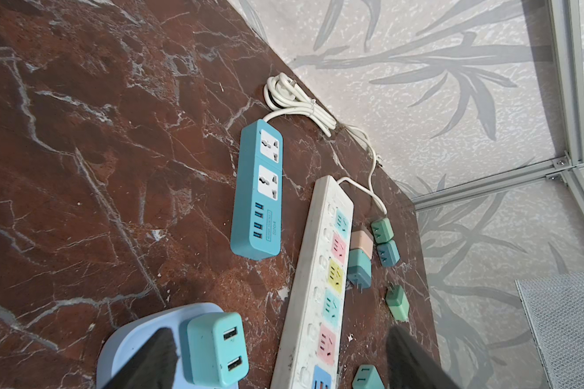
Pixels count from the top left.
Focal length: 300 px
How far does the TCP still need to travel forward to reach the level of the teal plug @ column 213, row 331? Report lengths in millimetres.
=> about 74 millimetres
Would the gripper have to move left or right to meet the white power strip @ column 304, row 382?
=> right
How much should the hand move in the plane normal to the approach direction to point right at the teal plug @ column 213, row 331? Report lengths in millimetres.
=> 44 millimetres left / 90 millimetres down
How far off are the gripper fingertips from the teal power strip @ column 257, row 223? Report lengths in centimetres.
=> about 23.3 centimetres
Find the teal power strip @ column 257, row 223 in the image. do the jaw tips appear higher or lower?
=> lower
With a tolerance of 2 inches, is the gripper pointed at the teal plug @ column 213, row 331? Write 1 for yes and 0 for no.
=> 0
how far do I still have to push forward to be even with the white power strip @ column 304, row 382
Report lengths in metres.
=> about 0.125 metres
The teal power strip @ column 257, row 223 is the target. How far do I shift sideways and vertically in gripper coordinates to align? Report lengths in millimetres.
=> 23 millimetres left / 103 millimetres down
